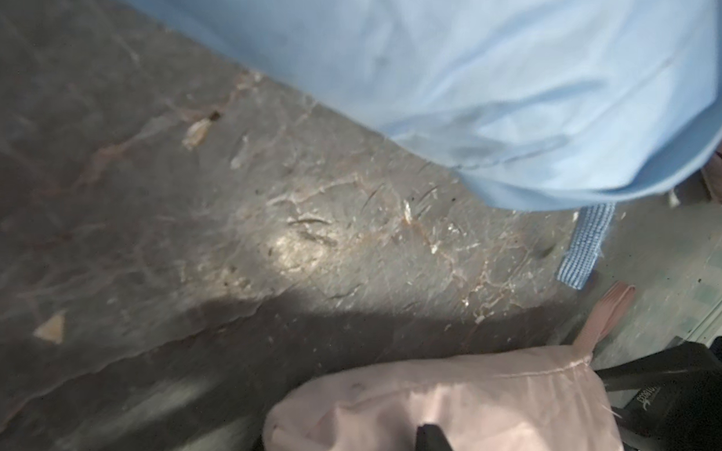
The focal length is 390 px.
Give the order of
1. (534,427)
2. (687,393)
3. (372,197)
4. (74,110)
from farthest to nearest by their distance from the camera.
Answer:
(687,393) > (534,427) > (372,197) > (74,110)

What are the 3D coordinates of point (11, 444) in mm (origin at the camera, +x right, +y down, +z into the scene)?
(-65, 38, 68)

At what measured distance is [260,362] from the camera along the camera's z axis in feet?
0.315

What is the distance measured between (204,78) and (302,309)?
0.181 ft

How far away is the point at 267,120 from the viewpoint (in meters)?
0.078

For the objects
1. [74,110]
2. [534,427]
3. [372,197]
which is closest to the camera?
[74,110]

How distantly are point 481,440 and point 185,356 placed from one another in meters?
0.085

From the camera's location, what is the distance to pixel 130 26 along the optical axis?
6.0cm

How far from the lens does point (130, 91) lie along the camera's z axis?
0.063 metres

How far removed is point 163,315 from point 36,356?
0.021 meters

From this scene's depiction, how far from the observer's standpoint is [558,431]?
0.448ft

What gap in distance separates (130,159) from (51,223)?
16 mm

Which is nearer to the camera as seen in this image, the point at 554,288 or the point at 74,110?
the point at 74,110

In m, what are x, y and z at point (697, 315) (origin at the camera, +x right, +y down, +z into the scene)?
(0.348, 0.088, 0.416)

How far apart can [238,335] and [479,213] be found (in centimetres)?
8.4

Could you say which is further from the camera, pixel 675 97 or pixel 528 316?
pixel 528 316

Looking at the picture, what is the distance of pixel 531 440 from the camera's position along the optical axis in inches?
4.91

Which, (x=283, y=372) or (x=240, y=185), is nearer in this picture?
(x=240, y=185)

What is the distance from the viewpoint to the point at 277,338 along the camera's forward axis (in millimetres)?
97

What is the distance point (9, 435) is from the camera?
67 mm

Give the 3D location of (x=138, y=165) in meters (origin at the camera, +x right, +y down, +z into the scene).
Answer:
(-0.039, -0.010, 0.067)

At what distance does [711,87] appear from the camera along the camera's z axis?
0.076 meters

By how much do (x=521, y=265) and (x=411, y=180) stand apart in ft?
0.253
